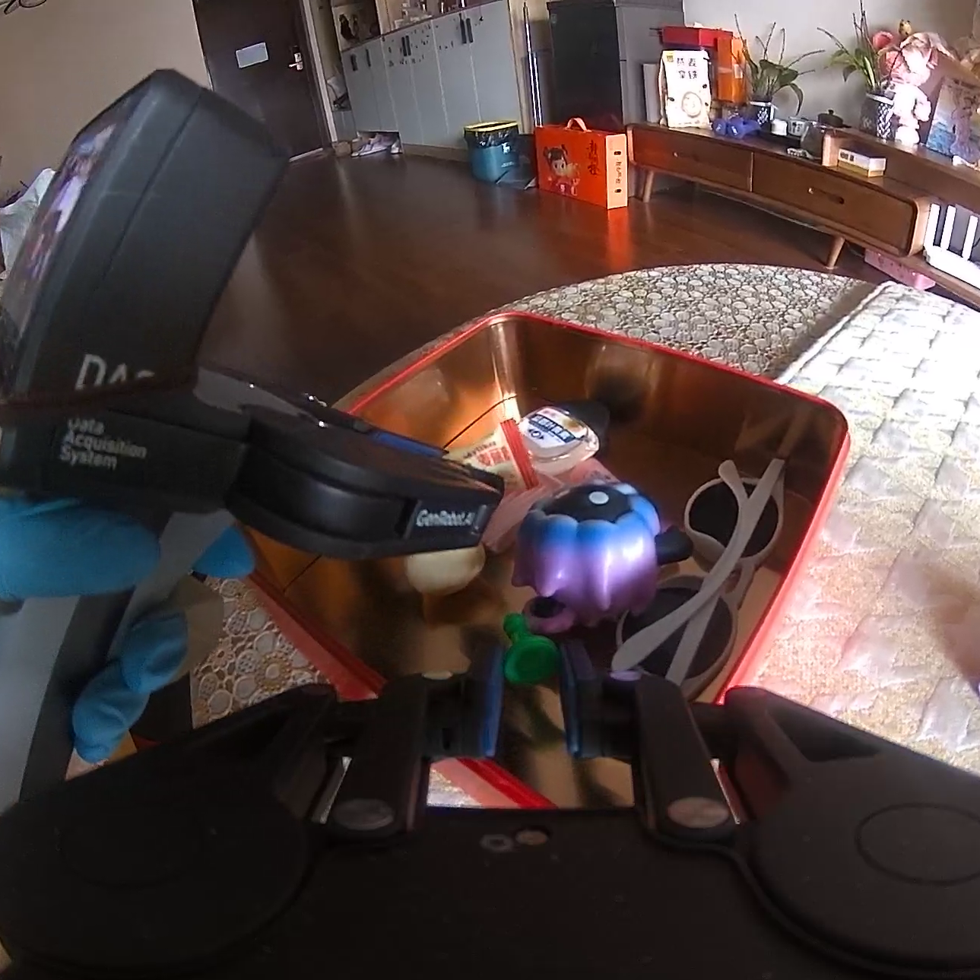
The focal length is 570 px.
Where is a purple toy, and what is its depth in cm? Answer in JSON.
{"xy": [593, 547], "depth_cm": 17.8}
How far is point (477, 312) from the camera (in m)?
1.482
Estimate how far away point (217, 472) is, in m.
0.097
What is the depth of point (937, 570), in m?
0.215
